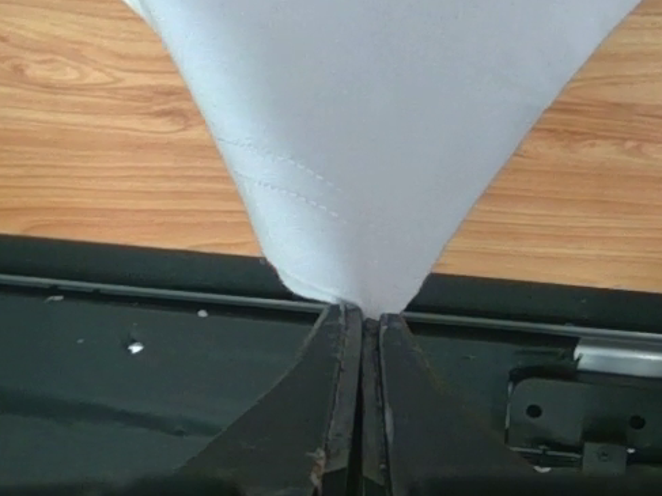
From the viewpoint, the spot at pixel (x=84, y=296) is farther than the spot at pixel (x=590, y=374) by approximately 5 centimetres.
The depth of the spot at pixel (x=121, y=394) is 41 centimetres.
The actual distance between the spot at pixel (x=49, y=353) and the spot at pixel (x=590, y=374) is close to 24 centimetres.
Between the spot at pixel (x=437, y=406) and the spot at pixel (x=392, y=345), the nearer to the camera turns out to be the spot at pixel (x=437, y=406).
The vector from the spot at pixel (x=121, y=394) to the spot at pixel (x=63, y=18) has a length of 17 centimetres.
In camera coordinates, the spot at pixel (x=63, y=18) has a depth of 36 centimetres.
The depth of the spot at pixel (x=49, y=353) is 41 centimetres.
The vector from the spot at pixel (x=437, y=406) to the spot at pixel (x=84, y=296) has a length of 32 centimetres.
